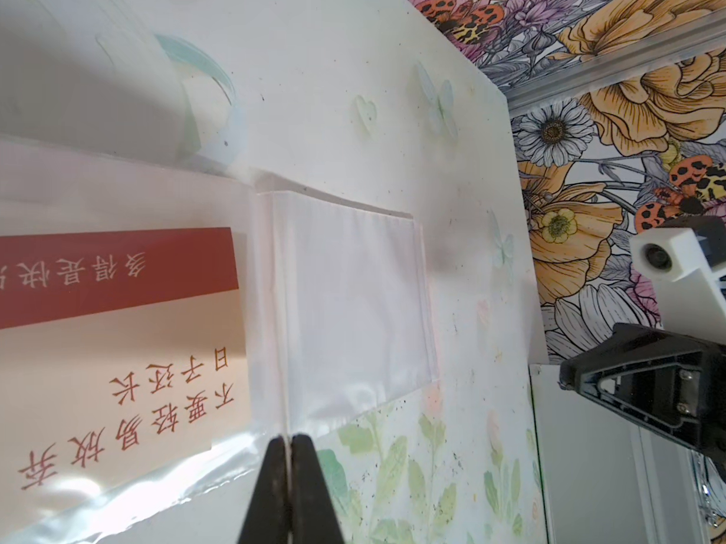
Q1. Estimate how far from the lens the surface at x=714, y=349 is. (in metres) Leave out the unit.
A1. 0.315

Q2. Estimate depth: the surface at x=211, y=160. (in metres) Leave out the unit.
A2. 0.215

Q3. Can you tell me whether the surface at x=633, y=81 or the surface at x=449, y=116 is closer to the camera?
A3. surface at x=449, y=116

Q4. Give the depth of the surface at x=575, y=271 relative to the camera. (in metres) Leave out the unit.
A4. 0.804

